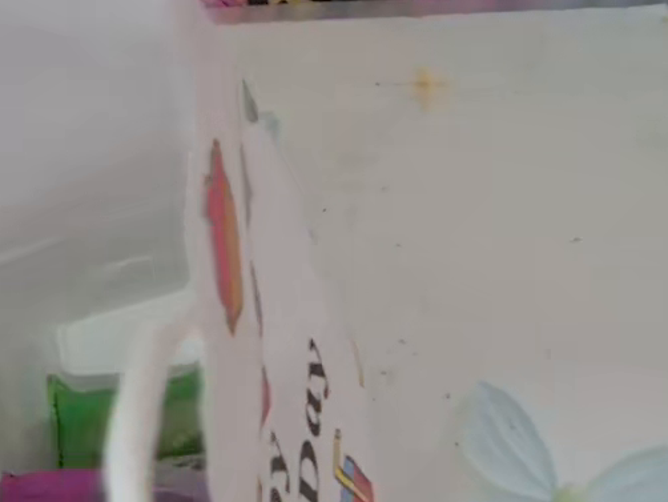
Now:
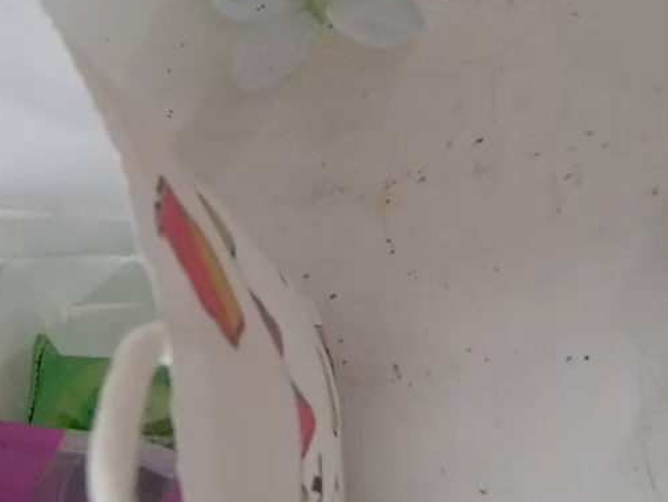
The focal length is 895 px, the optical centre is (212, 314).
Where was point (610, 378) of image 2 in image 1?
out of view
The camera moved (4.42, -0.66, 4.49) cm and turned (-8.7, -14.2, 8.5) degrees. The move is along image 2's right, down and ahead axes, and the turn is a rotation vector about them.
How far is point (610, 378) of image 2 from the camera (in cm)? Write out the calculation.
In image 1: out of view, so can't triangulate
Depth by eye ≈ 32.0 cm
